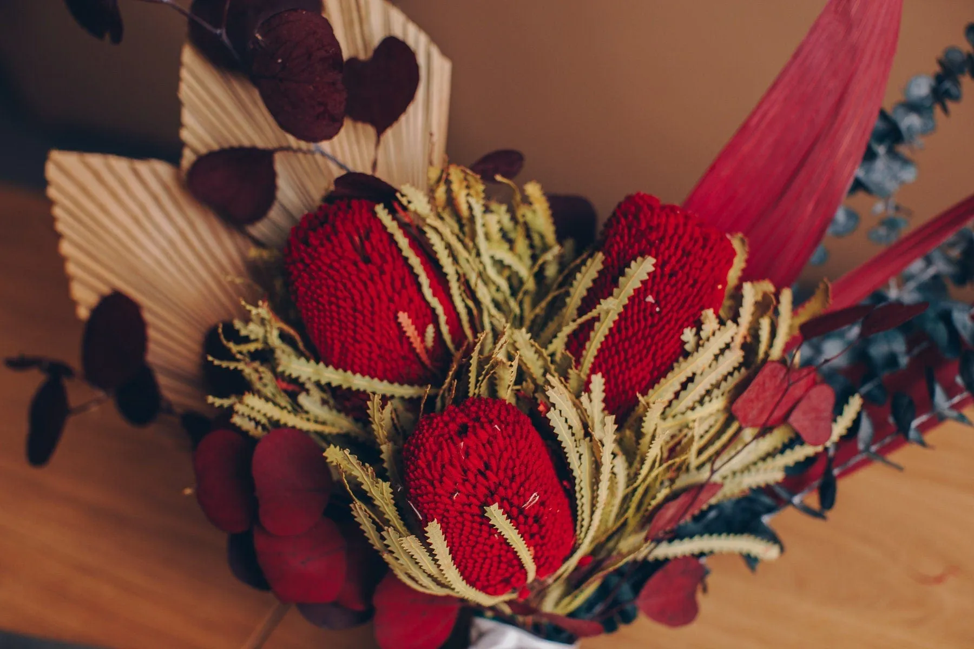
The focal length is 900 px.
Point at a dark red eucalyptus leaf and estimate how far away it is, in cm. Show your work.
Position in the image: (300, 74)
Endpoints: (282, 12), (320, 141)
Size in the image = √((320 - 282)² + (141 - 12)²) = 134 px
Actual size ≈ 5.4 cm
Distance = focal length · actual size / size in the image = 900 · 5.4 / 134 = 36.3 cm
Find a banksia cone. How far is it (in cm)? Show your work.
Position in the image: (656, 297)
Endpoints: (611, 411), (681, 209)
Size in the image = √((681 - 611)² + (411 - 209)²) = 214 px
Actual size ≈ 8.5 cm
Distance = focal length · actual size / size in the image = 900 · 8.5 / 214 = 35.7 cm
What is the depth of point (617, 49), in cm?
50.1
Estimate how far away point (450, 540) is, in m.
0.324
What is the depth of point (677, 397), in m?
0.361
